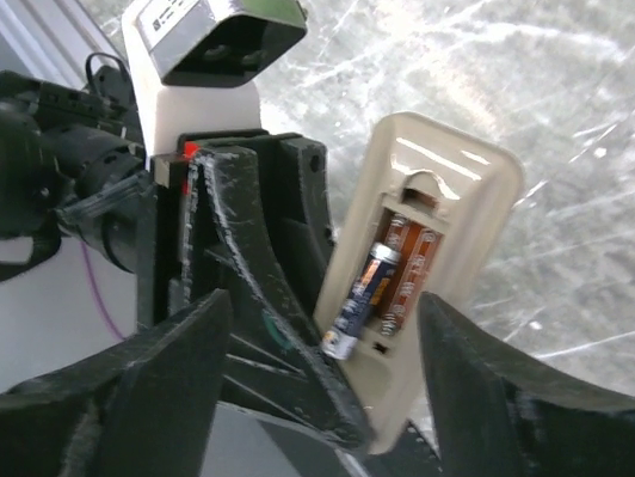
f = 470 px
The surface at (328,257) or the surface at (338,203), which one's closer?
The surface at (328,257)
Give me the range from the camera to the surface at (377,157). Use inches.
6 inches
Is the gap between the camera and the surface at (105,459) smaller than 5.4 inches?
Yes
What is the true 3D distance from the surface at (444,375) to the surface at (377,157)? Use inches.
3 inches
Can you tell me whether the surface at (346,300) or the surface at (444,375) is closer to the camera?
The surface at (444,375)
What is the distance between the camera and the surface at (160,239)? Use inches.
7 inches
